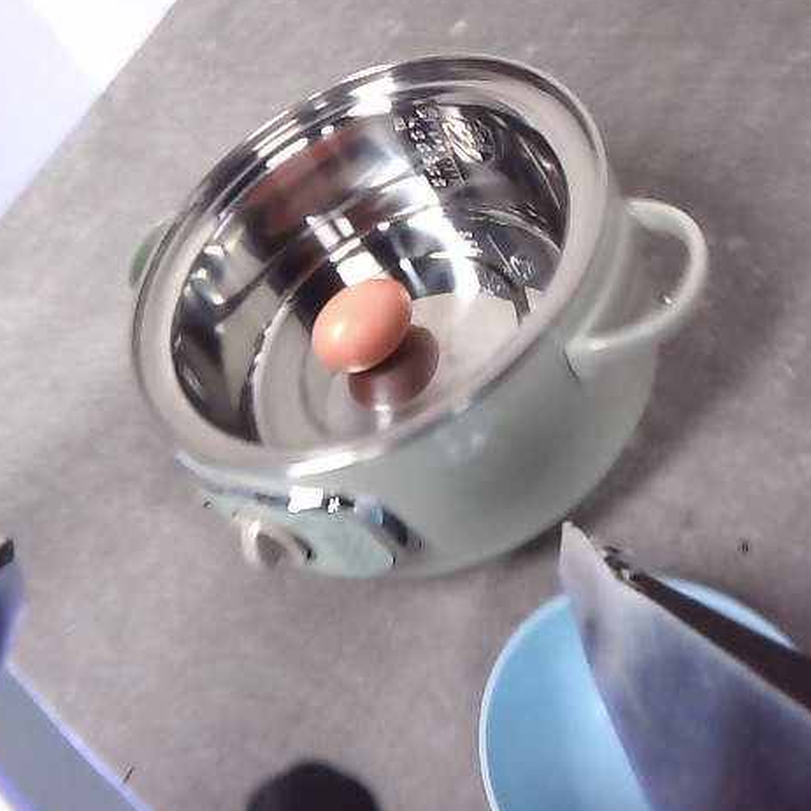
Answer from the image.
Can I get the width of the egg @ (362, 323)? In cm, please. Measured across, the egg @ (362, 323) comes to 5.6 centimeters.
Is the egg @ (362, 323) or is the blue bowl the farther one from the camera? In terms of distance to the camera, between the egg @ (362, 323) and the blue bowl the larger belongs to the egg.
